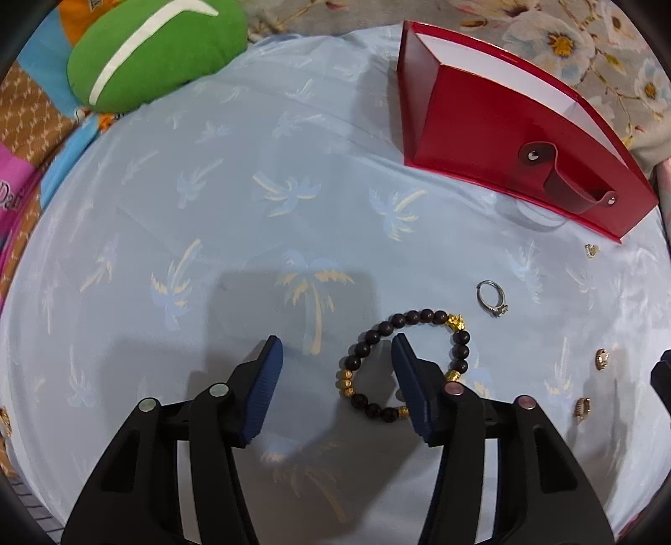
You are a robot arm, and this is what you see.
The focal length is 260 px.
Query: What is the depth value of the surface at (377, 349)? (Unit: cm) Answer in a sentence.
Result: The distance between the lens and the surface at (377, 349) is 12.7 centimetres.
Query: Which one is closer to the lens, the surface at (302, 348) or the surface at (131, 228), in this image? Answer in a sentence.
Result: Weighing the surface at (302, 348) against the surface at (131, 228) for camera distance, the nearer is the surface at (302, 348).
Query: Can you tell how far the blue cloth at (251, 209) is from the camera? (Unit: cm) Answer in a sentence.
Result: From the lens, the blue cloth at (251, 209) is about 16.5 centimetres away.
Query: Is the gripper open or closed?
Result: Open
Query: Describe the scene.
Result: A black two-fingered gripper with blue pads reaches over a light blue cloth patterned with palm trees. On the cloth are a beaded bracelet in black and gold, a ring, a few small gold-coloured pieces and a red box-like object with a strap. A green cushion-like item with a white stripe and other patterned fabrics are around the edges.
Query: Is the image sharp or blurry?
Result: Mostly sharp
